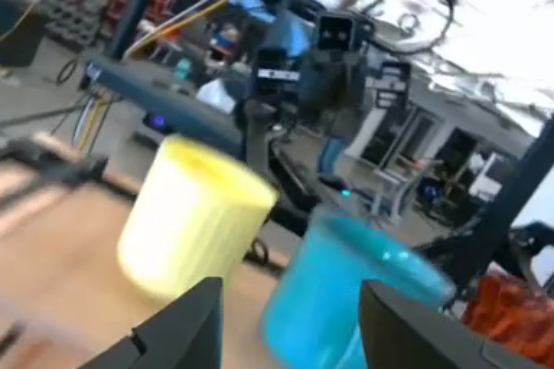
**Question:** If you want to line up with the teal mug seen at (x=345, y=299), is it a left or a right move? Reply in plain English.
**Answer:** For the teal mug seen at (x=345, y=299), it's right.

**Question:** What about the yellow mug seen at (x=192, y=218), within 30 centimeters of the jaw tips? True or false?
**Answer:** true

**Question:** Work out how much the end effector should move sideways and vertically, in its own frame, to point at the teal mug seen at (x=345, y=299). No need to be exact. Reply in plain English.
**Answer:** To line the gripper up with the teal mug seen at (x=345, y=299) in its own frame, it should move 6 centimeters to the right and 12 centimeters down.

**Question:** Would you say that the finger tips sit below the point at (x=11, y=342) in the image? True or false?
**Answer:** False.

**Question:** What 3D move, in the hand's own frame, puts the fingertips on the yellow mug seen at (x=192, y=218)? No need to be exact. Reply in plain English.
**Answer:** Move 5 centimeters to the left, 6 centimeters down and 21 centimeters forward.

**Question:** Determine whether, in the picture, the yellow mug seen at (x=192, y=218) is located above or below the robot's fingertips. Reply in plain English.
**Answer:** In the picture, the yellow mug seen at (x=192, y=218) is above the robot's fingertips.

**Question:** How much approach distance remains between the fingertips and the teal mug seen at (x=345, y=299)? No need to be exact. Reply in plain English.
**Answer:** Approximately 21 centimeters.

